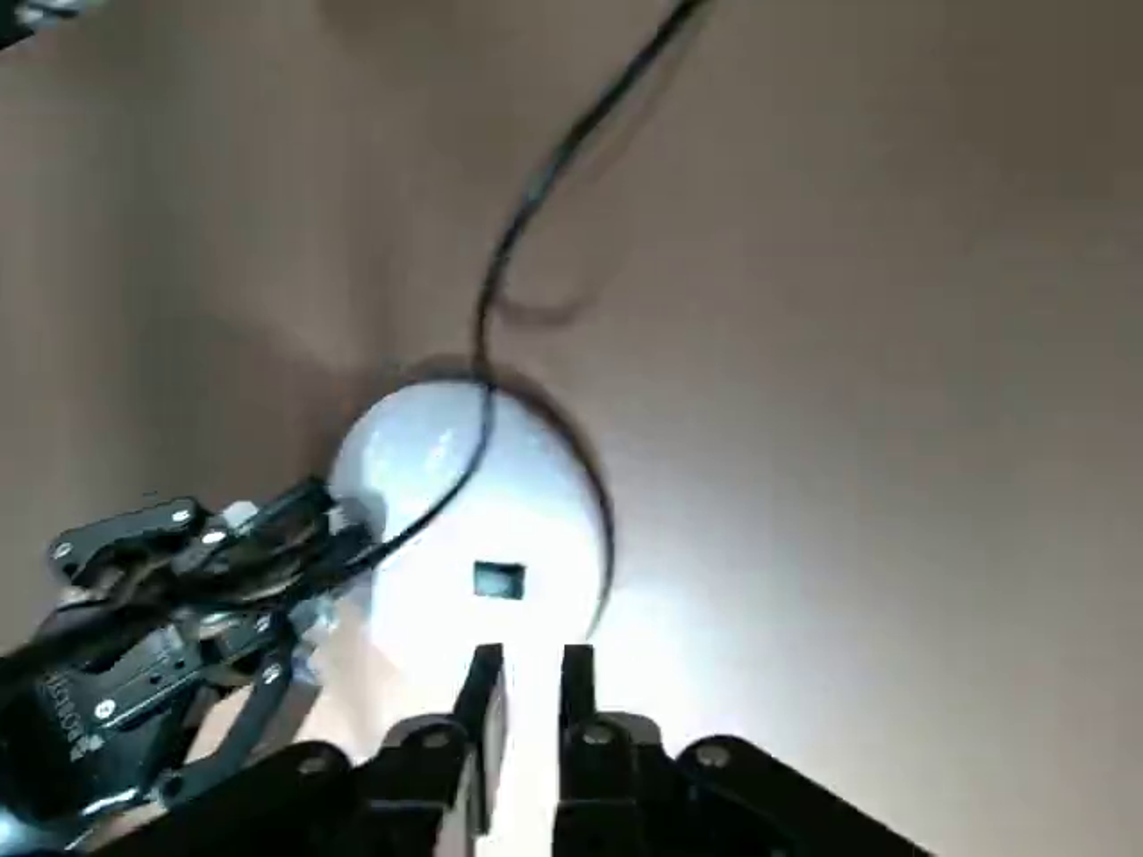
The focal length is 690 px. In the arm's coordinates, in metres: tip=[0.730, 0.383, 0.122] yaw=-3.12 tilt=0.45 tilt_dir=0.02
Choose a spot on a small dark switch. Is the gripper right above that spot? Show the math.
Small dark switch: at (497, 579)
Spot straight below the gripper: (687, 543)
Gap right in the picture ~ -0.076 m
Gap up in the picture ~ -0.021 m
Picture right, in the arm's axes = (cos(yaw), sin(yaw)) = (cos(-3.12), sin(-3.12)) = (-1.000, -0.022)
Picture up, in the arm's axes = (-sin(yaw), cos(yaw)) = (0.022, -1.000)
Move = gap right * picture right + gap up * picture up = -0.076 * (-1.000, -0.022) + (-0.021) * (0.022, -1.000) = (0.076, 0.023) m
Target = tip + move = (0.730, 0.383) + (0.076, 0.023) = (0.806, 0.406) m
Distance to move = sqrt(0.076**2 + 0.023**2) = 0.079 m
Lined up (within 0.02 m)? 0.079 >= 0.02, so no
